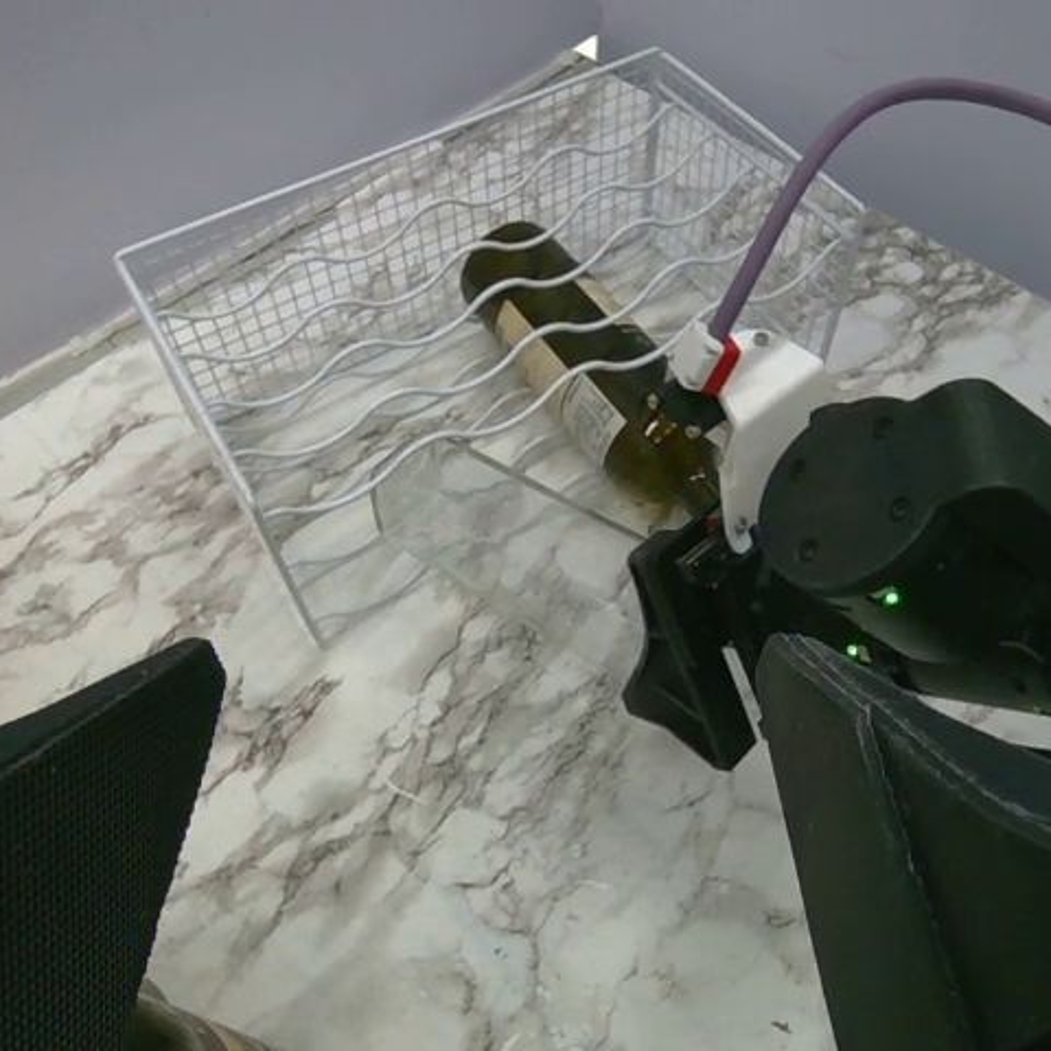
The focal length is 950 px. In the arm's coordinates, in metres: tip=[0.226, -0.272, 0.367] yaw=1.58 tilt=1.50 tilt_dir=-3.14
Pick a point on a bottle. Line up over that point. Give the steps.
Bottle: at (657, 458)
Spot straight below the gripper: (531, 1030)
Gap right in the picture ≈ 0.076 m
Gap up in the picture ≈ 0.280 m
Picture right, in the arm's axes = (cos(yaw), sin(yaw)) = (cos(1.58), sin(1.58)) = (-0.009, 1.000)
Picture up, in the arm's axes = (-sin(yaw), cos(yaw)) = (-1.000, -0.009)
Move = gap right × picture right + gap up × picture up = 0.076 × (-0.009, 1.000) + 0.280 × (-1.000, -0.009) = (-0.281, 0.073) m
Target = tip + move = (0.226, -0.272) + (-0.281, 0.073) = (-0.055, -0.199) m
Distance to move = √((-0.281)² + 0.073²) = 0.290 m
Lined up to begin with (within 0.02 m)? 0.290 ≥ 0.02, so no
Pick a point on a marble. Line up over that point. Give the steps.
Marble: at (482, 876)
Spot straight below the gripper: (531, 1030)
Gap right in the picture ≈ -0.024 m
Gap up in the picture ≈ 0.069 m
Picture right, in the arm's axes = (cos(yaw), sin(yaw)) = (cos(1.58), sin(1.58)) = (-0.009, 1.000)
Picture up, in the arm's axes = (-sin(yaw), cos(yaw)) = (-1.000, -0.009)
Move = gap right × picture right + gap up × picture up = -0.024 × (-0.009, 1.000) + 0.069 × (-1.000, -0.009) = (-0.069, -0.025) m
Target = tip + move = (0.226, -0.272) + (-0.069, -0.025) = (0.157, -0.297) m
Distance to move = √((-0.069)² + (-0.025)²) = 0.073 m
Lined up to begin with (within 0.02 m)? 0.073 ≥ 0.02, so no
